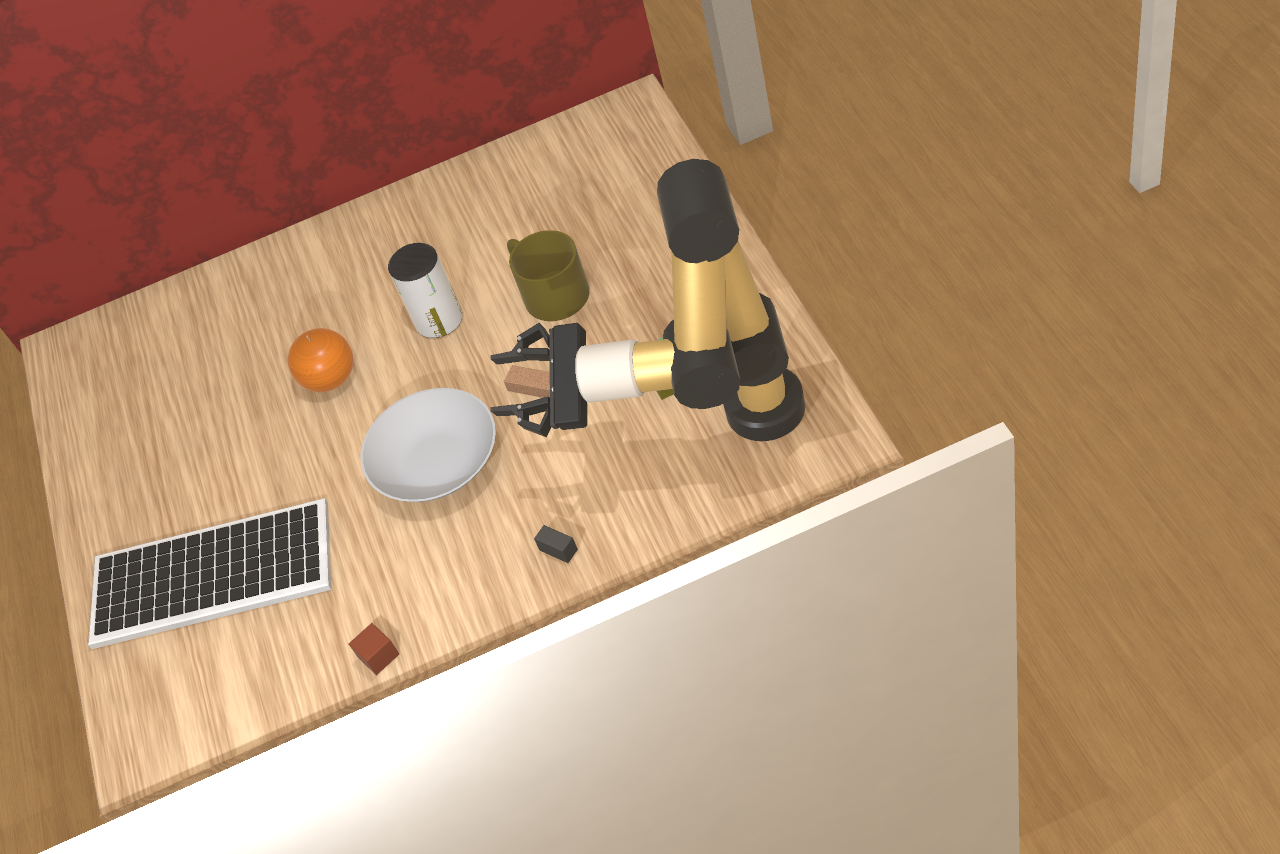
Estimate depth: the cube near x=374, y=649. (Unit: metres)
Around 1.75 m

Estimate depth: the block near x=556, y=544. (Unit: metres)
Around 1.80 m

Estimate depth: the keyboard near x=210, y=573. (Unit: metres)
Around 1.89 m

Estimate depth: the mug near x=546, y=263. (Unit: metres)
Around 2.08 m

Estimate depth: point x=445, y=628. (Unit: metres)
Around 1.79 m

Estimate depth: point x=680, y=169. (Unit: metres)
Around 1.60 m

